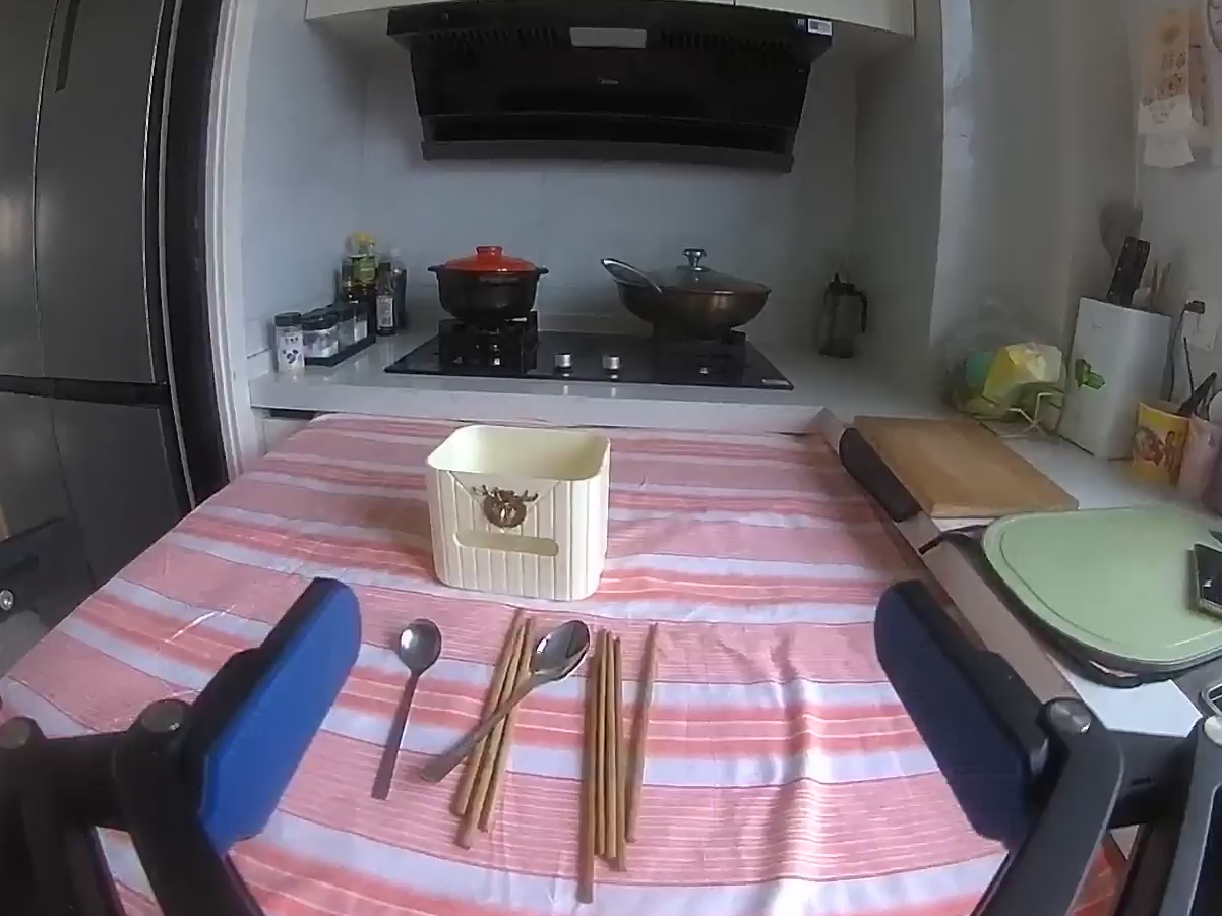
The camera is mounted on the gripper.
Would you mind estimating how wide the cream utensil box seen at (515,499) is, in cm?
16.3 cm.
